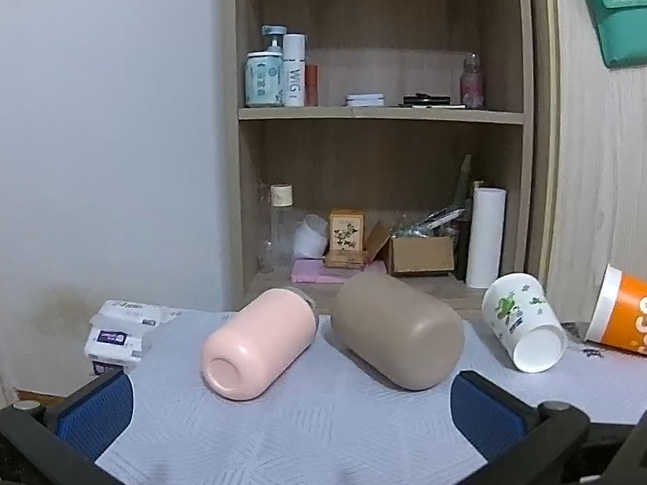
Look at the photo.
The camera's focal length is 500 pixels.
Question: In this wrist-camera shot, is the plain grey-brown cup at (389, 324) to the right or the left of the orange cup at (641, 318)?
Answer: left

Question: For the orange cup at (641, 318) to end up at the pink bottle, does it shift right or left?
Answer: left

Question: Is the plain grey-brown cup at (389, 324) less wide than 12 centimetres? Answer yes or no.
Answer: yes

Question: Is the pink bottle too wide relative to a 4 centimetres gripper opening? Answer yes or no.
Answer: yes

